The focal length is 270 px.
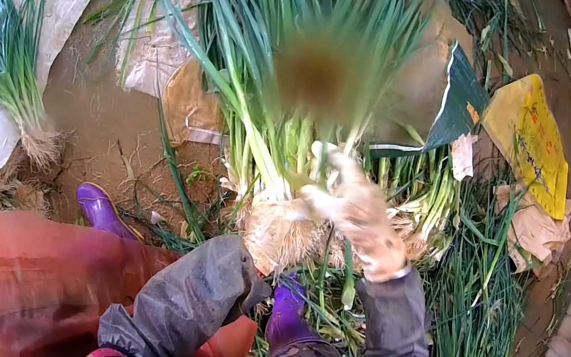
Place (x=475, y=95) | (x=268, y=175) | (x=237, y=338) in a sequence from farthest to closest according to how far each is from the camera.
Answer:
(x=475, y=95), (x=237, y=338), (x=268, y=175)

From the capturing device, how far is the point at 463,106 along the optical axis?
0.475m

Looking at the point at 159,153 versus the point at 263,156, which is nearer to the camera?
the point at 263,156

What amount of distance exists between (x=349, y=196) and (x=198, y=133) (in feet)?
1.392

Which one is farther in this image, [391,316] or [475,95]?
[475,95]

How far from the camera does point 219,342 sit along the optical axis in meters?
0.429

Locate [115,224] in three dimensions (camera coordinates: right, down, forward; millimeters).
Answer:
(-397, 94, 530)

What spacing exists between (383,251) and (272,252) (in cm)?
13.9

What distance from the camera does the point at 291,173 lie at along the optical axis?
1.272 ft

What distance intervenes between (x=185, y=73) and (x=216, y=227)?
36.6 cm

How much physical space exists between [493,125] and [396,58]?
50.0 centimetres

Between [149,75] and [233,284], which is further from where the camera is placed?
[149,75]

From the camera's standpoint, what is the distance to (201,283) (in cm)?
29.2

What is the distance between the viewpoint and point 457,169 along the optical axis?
0.484 meters

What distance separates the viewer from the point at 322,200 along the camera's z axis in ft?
1.075

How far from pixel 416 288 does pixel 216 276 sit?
24.7 centimetres

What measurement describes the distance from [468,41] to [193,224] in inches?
37.75

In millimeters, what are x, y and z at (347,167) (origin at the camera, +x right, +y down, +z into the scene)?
(75, -14, 323)

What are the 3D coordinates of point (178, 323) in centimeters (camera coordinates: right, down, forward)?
(-13.0, 16.6, 26.6)

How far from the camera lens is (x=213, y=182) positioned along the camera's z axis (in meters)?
0.619

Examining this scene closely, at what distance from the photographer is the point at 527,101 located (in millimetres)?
678

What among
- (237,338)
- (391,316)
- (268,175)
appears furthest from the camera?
(237,338)

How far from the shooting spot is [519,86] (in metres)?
0.648
